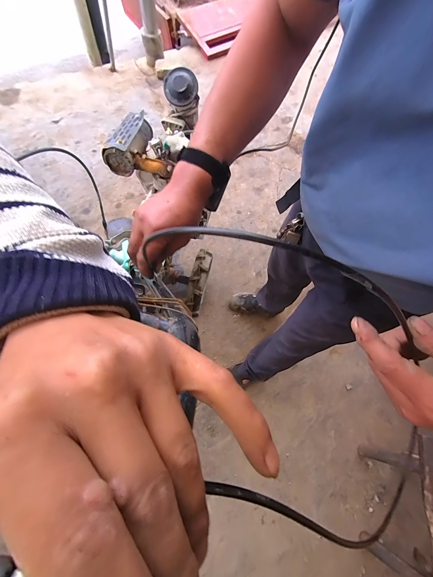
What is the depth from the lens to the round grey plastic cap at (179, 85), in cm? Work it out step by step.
Edges: (181, 66), (181, 108)
True size across the line of sight ≈ 13.1 cm
Size in the image = 108 - 66 = 42 px
Focal length ≈ 240 px
Depth = focal length * true size / size in the image = 240 * 13.1 / 42 = 74.9 cm
